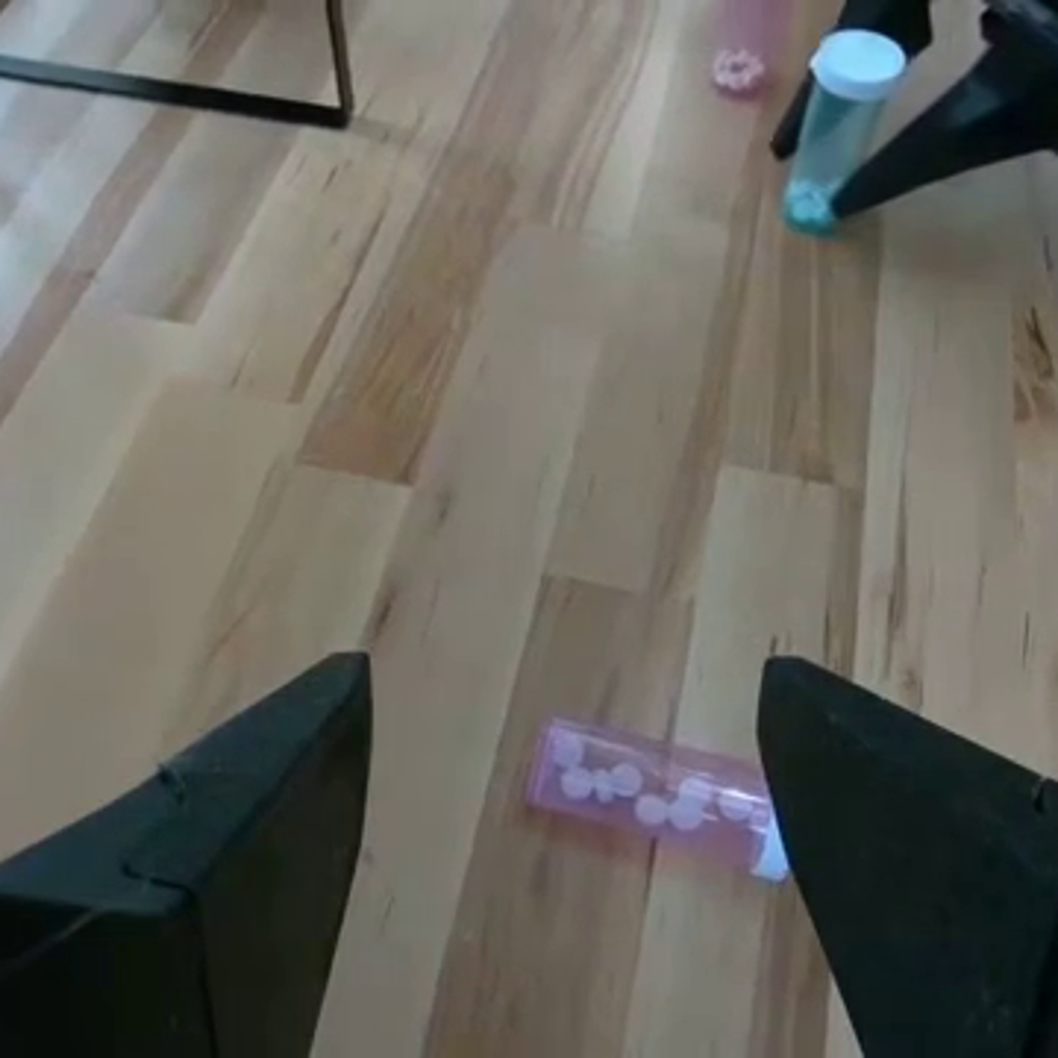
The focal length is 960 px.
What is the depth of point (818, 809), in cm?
9.2
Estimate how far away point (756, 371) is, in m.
0.31
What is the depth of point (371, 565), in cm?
27.5
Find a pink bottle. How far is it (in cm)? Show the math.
Location: (653, 792)
Opposite edges: (654, 836), (683, 746)
Span in the image = √((683 − 654)² + (836 − 746)²) = 95 px
Real span ≈ 2.4 cm
Depth = focal length × real span ÷ span in the image = 960 × 2.4 ÷ 95 = 24.3 cm
